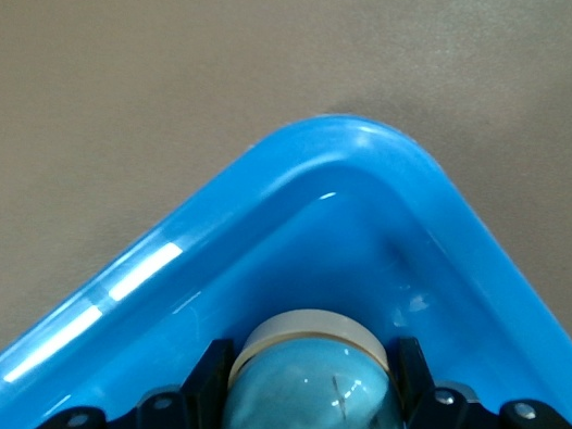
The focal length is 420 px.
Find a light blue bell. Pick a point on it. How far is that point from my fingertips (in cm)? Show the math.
Where the fingertips would meet: at (314, 355), depth ≈ 16.4 cm
Light blue bell: at (312, 403), depth ≈ 11.8 cm
Forward = object depth - fingertip depth = 11.8 - 16.4 = -4.6 cm
Right of the fingertips ≈ 0.3 cm
Down from the fingertips ≈ -0.3 cm
Distance = √(forward² + right² + down²) = √((-4.6)² + 0.3² + (-0.3)²) = 4.6 cm
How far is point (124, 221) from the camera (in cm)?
15.4
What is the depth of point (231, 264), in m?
0.147
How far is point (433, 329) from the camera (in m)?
0.153
